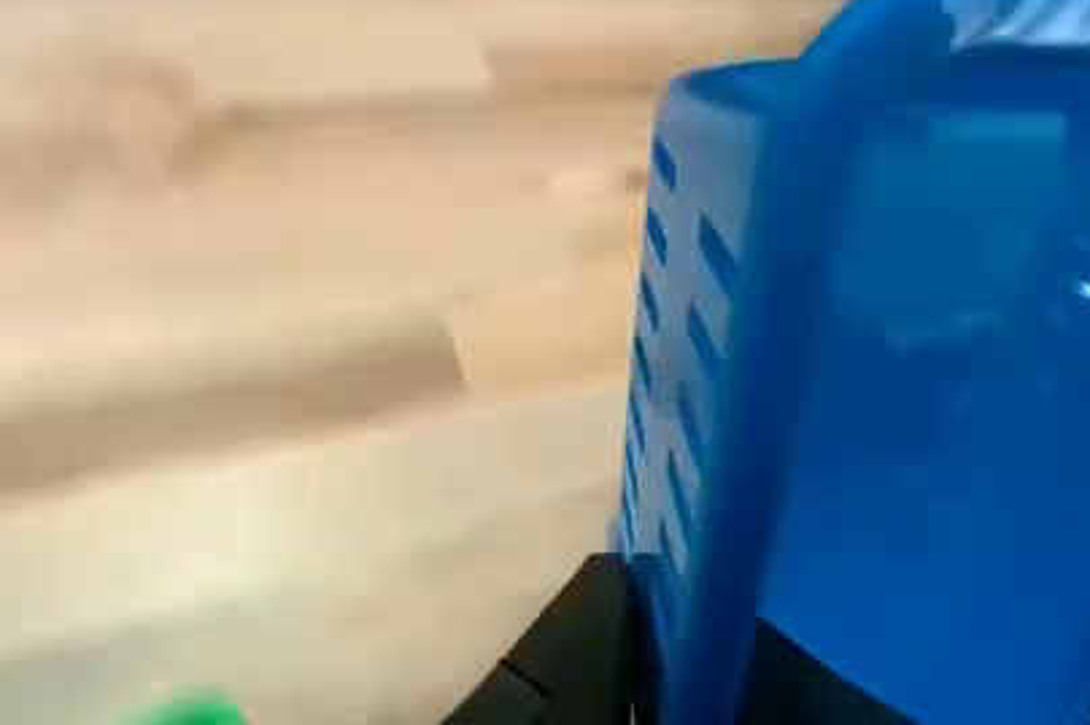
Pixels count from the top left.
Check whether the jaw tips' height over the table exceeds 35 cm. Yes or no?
No

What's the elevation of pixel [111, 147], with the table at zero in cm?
It's 0.0 cm up.

